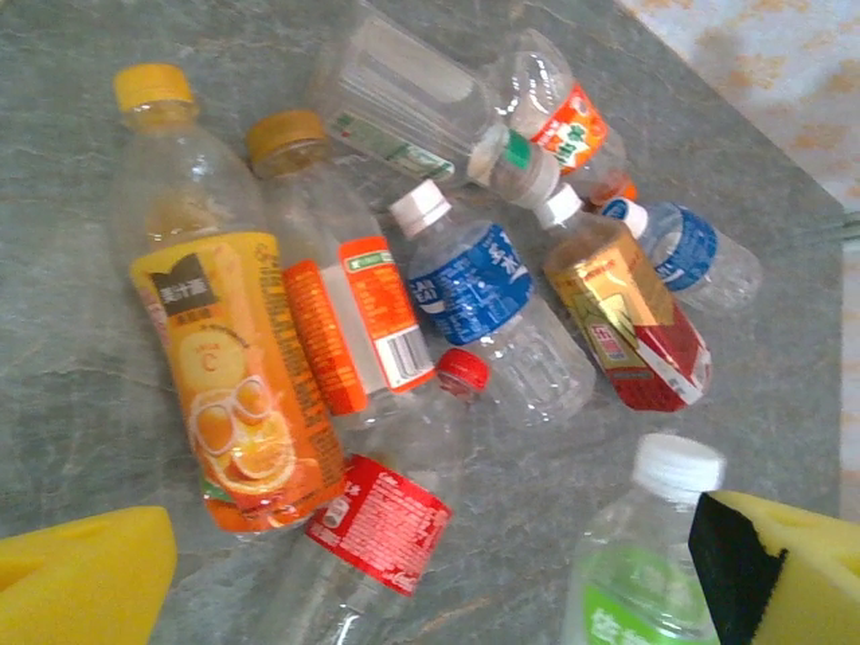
Jaw opening for the orange bottle near column 222, row 363, in meters? A rough figure will do. Tell me briefly. -> About 0.06 m across.
Could you tell me how long the orange bottle near column 222, row 363 is in the real world, in meters? A rough figure will do. Tell me briefly. -> Roughly 0.20 m at its longest.
What's the spatial distance between the red-label bottle near column 376, row 518 and the orange bottle near column 222, row 363, in meters? A rough figure will do. Tell me briefly. -> Somewhere around 0.10 m.
